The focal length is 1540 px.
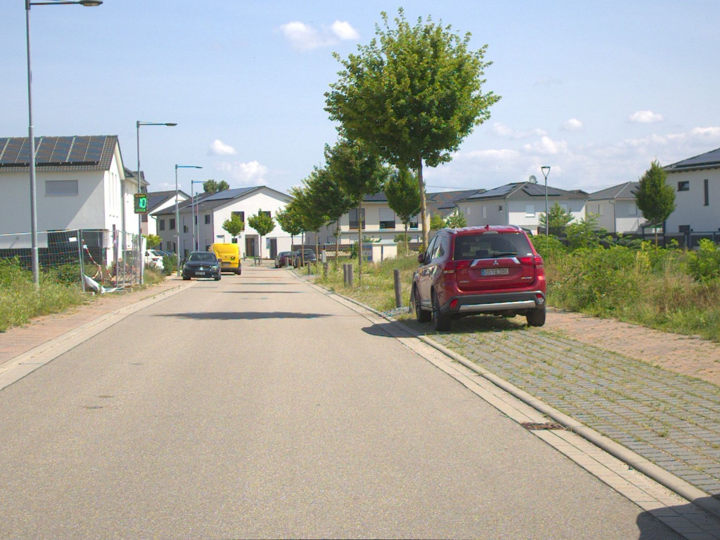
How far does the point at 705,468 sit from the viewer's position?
1023cm

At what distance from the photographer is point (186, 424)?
1291 cm

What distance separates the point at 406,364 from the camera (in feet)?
62.6

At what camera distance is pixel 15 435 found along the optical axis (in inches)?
481

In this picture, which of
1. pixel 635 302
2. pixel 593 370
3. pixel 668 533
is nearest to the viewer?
pixel 668 533

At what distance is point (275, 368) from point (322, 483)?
8713 millimetres

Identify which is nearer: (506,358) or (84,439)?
(84,439)

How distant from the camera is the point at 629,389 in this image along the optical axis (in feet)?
49.7

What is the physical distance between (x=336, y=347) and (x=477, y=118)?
972 cm

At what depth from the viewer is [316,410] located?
1398 cm

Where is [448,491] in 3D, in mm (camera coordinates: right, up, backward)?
(540, -1333, -9370)

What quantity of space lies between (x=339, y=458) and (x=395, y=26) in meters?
21.8

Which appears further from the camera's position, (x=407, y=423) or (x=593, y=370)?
(x=593, y=370)

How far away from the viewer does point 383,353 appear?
20725 mm

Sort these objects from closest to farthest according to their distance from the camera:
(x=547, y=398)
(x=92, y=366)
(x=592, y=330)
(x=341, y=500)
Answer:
(x=341, y=500), (x=547, y=398), (x=92, y=366), (x=592, y=330)

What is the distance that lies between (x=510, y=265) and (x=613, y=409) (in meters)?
10.6

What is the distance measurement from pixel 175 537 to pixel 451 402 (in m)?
7.00

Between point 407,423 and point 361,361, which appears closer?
point 407,423

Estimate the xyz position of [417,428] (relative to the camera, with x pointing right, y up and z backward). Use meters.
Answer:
(0.48, -1.30, -12.73)

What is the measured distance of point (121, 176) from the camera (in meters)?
78.0

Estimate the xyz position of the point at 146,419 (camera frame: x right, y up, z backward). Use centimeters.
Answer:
(-183, -127, -1317)

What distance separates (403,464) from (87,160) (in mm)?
68968

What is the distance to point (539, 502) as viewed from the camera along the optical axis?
9.14 m
